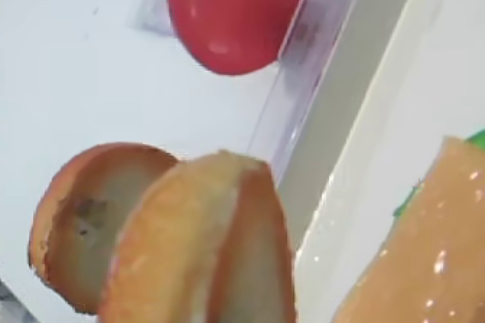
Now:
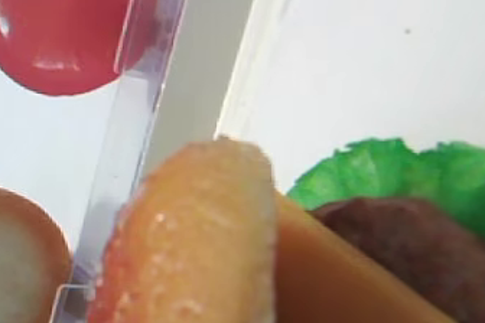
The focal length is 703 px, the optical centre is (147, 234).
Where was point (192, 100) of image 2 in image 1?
[343, 86]
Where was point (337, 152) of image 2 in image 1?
out of view
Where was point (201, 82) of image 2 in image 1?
[351, 72]
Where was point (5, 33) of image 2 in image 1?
[193, 19]
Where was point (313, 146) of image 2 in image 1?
[453, 126]
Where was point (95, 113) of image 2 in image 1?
[225, 97]
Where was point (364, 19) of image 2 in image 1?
out of view
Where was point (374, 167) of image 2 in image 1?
out of view
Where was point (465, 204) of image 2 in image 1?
out of view
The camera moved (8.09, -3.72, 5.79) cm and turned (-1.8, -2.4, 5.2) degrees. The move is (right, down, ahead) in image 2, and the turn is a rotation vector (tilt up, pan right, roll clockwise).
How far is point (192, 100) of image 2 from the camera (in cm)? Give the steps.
Same point in image 1: (343, 86)
Lens distortion: small
With the camera's turn undone = (343, 86) rotated by (1.8, 2.4, -5.2) degrees = (361, 42)
Shift in x = 361 - 192 = 169 px
Pixels from centre = 361 - 147 = 214 px
Depth = (focal length · move right - pixels from centre · move ahead) / shift = (703 · 8.09 - 214 · 5.79) / 169 = (5687.27 - 1239.06) / 169 = 4448.21 / 169 = 26.3 cm
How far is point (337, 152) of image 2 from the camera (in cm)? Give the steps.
Same point in image 1: out of view, so can't triangulate
Depth by eye ≈ 19.3 cm
